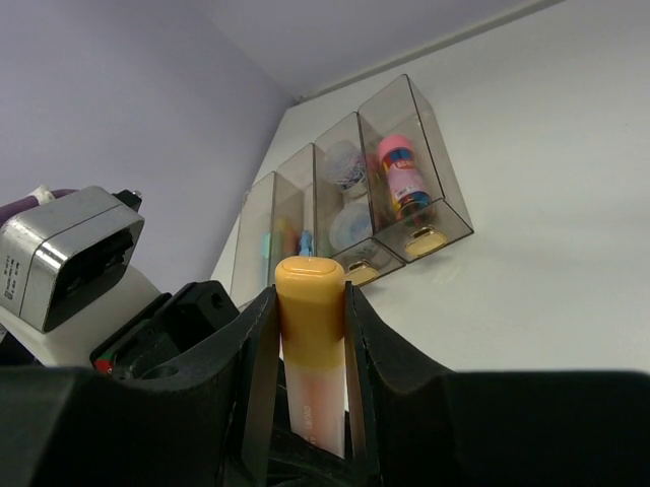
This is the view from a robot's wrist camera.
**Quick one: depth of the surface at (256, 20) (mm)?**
706 millimeters.

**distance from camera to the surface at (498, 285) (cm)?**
34.9 centimeters.

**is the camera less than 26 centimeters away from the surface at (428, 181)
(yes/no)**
No.

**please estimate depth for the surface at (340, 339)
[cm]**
14.1 centimeters.

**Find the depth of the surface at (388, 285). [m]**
0.436 meters.

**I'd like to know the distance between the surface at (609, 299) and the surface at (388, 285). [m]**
0.203 meters.

